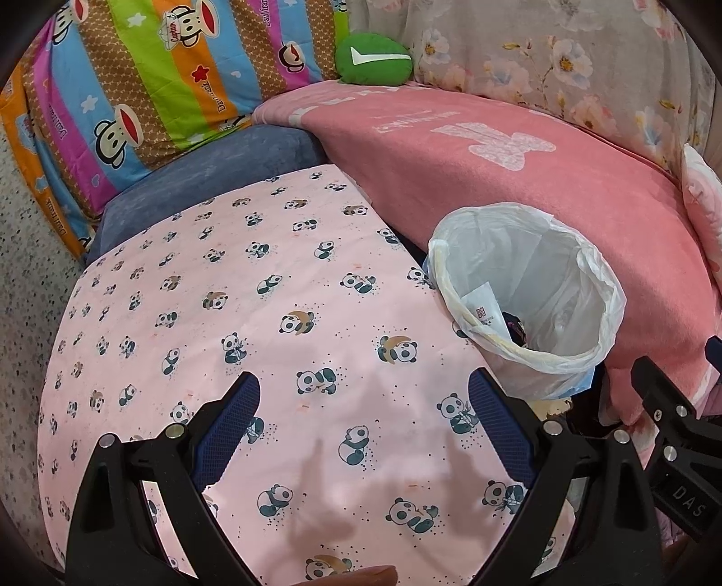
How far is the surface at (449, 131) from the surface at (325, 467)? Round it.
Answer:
around 0.61 meters
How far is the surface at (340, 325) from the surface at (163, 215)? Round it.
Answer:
around 0.60 meters
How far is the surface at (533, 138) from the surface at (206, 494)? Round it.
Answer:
around 0.83 meters
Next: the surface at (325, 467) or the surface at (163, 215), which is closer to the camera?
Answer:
the surface at (325, 467)
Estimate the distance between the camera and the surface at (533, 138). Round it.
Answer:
around 0.49 meters
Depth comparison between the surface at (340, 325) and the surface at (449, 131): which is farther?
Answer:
the surface at (449, 131)
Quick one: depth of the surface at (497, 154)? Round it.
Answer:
around 0.41 meters
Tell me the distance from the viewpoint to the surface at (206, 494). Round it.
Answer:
around 0.16 meters
